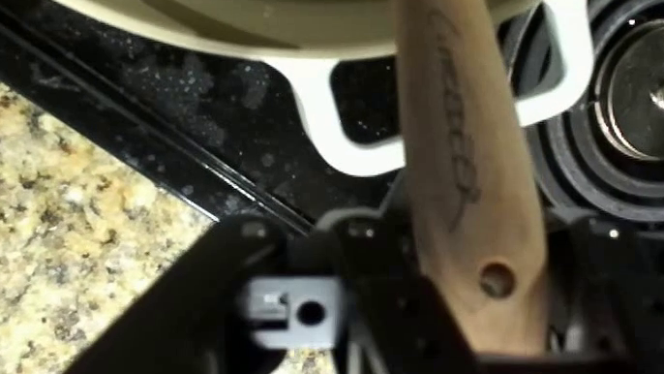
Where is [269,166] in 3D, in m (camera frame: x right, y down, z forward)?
(-0.026, -0.009, 0.298)

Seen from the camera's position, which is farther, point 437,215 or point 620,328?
point 437,215

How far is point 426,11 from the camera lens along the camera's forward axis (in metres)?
0.138

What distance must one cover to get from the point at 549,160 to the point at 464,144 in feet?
0.648

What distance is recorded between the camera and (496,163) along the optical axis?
0.421 feet

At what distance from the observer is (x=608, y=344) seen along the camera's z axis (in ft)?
0.315

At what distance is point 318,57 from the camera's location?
17.1 cm

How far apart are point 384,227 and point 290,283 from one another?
0.085 feet

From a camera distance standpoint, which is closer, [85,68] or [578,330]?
[578,330]

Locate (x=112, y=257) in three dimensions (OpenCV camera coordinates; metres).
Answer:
(-0.108, 0.034, 0.351)

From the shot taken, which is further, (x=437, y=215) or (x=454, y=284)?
(x=437, y=215)

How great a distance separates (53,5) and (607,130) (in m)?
0.239

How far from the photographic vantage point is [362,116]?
0.303 meters

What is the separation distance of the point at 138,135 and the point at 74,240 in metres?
0.096

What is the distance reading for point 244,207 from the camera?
29.3cm

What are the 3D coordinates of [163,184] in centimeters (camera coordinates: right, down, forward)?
(-6.8, -0.1, 28.3)

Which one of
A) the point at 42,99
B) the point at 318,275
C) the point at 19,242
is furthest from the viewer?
the point at 19,242

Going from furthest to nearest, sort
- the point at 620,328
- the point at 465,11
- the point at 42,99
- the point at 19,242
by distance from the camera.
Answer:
1. the point at 19,242
2. the point at 42,99
3. the point at 465,11
4. the point at 620,328

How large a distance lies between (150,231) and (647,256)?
0.272 m

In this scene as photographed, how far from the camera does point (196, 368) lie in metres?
0.093

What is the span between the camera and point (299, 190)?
0.305 meters

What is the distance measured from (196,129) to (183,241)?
0.290ft

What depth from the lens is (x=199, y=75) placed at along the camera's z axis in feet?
0.924
